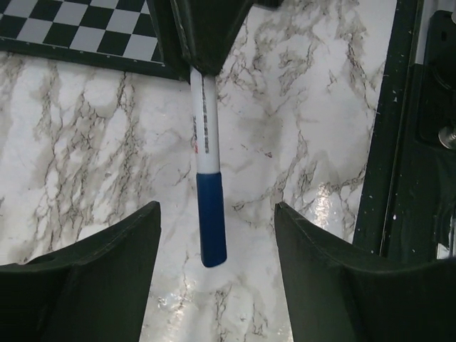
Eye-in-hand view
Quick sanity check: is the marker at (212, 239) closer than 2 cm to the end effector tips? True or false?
false
